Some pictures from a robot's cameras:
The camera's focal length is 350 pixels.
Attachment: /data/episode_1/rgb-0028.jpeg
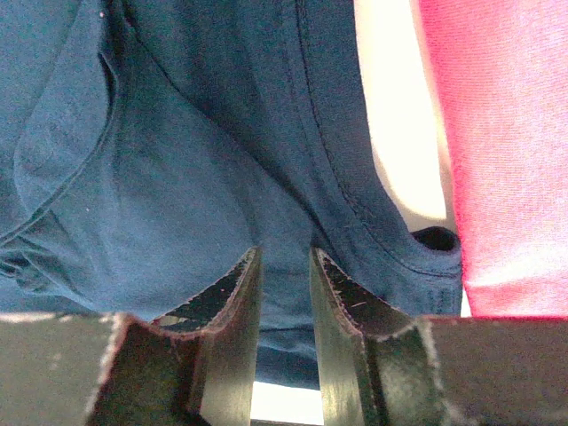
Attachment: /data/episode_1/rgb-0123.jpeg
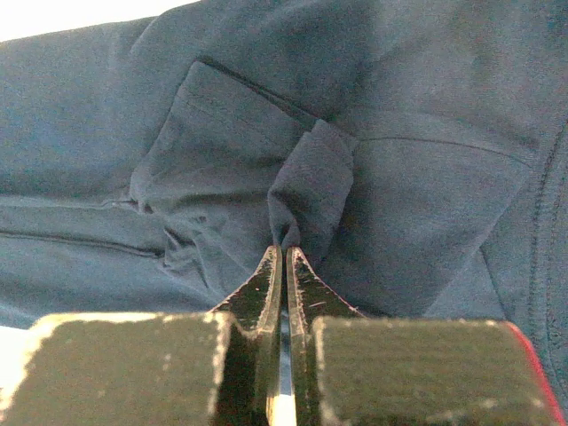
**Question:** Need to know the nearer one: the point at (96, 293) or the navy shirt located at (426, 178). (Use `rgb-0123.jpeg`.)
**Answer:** The navy shirt located at (426, 178) is in front.

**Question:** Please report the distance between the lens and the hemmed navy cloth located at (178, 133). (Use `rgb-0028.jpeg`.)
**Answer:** About 140 mm.

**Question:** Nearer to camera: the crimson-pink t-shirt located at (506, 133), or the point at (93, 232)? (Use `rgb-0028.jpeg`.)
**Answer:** The crimson-pink t-shirt located at (506, 133) is closest.

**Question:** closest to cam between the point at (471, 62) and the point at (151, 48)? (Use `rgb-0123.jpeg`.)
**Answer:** It looks like the point at (471, 62) is nearer.

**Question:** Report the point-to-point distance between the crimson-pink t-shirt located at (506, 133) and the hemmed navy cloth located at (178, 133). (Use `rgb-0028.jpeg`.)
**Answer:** Looks like 114 mm.

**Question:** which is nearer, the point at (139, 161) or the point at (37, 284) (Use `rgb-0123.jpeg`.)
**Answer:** It looks like the point at (139, 161) is nearer.

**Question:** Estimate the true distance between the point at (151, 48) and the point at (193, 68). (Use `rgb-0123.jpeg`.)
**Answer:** Roughly 26 mm.

